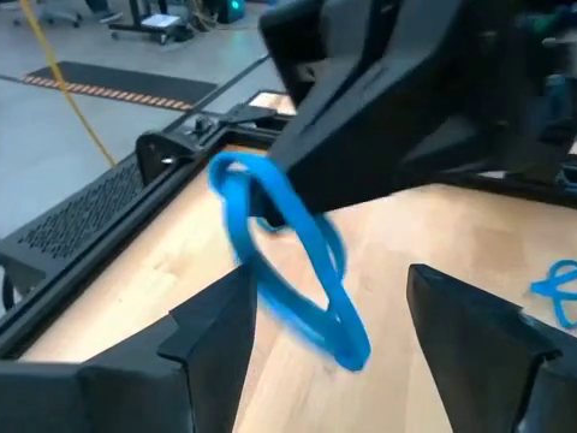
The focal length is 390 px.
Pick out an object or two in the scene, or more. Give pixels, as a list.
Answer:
- blue rubber band (295, 271)

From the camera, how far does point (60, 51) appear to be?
3.653m

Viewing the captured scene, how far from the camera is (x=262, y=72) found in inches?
127.98

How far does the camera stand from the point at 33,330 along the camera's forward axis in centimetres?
27.1

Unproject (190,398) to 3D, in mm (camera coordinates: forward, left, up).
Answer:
(59, 15, -28)

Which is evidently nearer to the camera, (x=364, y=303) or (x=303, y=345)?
(x=303, y=345)

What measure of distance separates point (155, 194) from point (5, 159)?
2353 millimetres

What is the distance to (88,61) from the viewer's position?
3429 millimetres

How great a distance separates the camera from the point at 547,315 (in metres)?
0.295

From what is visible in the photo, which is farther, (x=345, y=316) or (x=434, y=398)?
(x=434, y=398)

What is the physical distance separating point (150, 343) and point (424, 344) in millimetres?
66

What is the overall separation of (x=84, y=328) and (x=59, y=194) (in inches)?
76.91

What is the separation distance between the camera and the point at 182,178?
0.418 meters

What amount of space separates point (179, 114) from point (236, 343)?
2750 millimetres

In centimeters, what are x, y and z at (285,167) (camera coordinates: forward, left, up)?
(9.9, 0.1, 1.2)

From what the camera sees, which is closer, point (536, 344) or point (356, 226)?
point (536, 344)

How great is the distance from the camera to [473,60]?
10.3 cm

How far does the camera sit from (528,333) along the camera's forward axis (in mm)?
66
